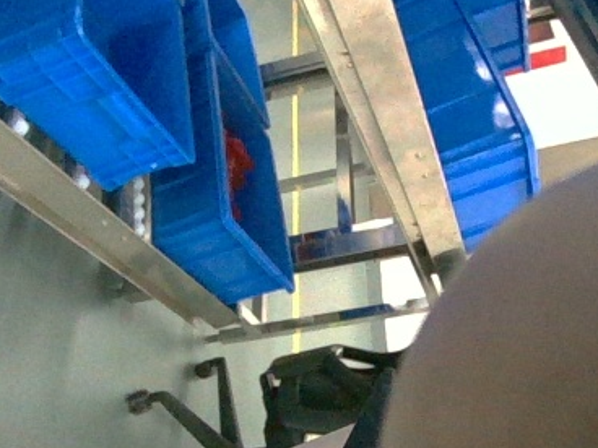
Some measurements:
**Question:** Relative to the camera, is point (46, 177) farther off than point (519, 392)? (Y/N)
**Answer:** Y

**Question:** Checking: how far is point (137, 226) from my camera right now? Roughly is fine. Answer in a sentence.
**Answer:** The camera depth at point (137, 226) is 1.20 m.

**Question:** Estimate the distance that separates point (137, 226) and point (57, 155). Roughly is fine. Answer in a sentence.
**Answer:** Between point (137, 226) and point (57, 155), the distance is 0.19 m.

